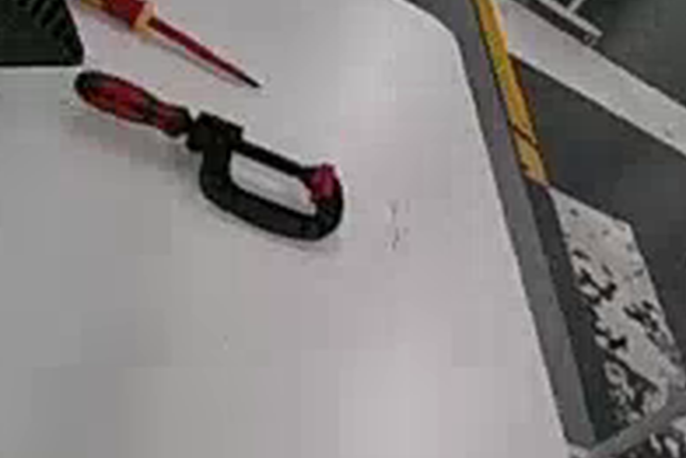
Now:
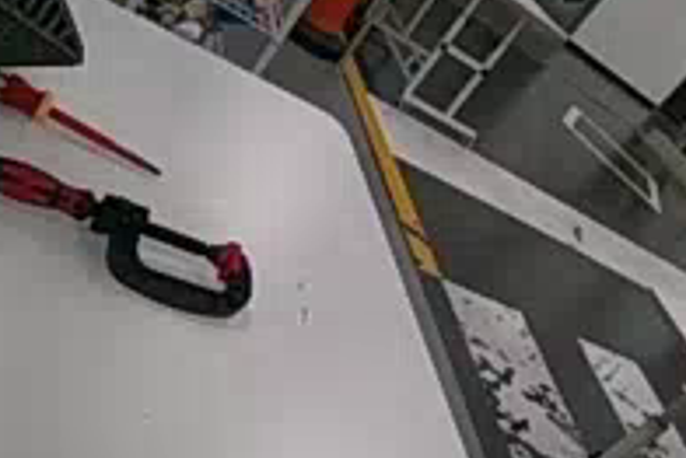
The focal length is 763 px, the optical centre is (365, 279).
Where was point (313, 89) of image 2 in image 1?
out of view
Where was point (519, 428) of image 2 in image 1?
[617, 346]
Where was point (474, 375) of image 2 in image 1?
[574, 290]
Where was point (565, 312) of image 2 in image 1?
[678, 229]
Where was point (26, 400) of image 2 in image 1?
[116, 321]
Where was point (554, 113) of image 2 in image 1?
out of view
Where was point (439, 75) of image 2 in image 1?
out of view
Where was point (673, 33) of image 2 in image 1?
out of view
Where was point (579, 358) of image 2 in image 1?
out of view
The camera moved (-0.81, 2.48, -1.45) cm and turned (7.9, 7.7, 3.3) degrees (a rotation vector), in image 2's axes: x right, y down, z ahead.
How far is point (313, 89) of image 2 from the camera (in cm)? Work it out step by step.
In image 1: out of view, so can't triangulate
Estimated depth ≈ 327.6 cm
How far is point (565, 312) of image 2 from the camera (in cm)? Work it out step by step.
In image 1: (678, 229)
Lens distortion: small
With the camera's turn undone = (678, 229) rotated by (-7.9, -7.7, -3.3) degrees = (563, 320)
Disparity in y = 320 - 312 = 8 px, too small to triangulate
Estimated depth ≈ 309.9 cm
